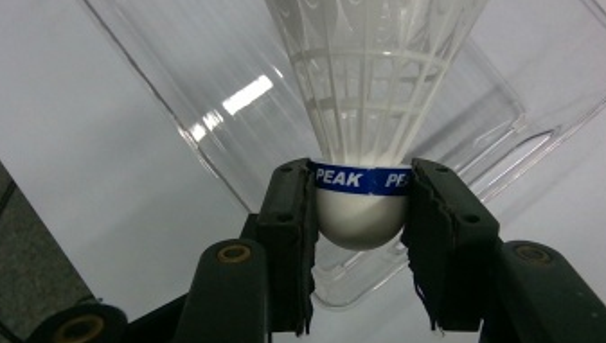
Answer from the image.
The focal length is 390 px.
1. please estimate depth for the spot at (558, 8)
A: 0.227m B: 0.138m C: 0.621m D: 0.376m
A
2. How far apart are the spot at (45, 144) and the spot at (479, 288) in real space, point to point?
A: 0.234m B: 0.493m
A
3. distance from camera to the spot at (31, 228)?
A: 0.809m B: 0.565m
A
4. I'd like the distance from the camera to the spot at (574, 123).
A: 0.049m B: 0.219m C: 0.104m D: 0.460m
B
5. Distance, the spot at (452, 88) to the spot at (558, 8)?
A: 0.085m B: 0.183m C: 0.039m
A
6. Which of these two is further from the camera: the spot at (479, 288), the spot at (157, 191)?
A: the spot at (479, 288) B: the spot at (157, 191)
B
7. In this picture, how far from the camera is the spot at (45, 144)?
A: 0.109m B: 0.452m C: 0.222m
C
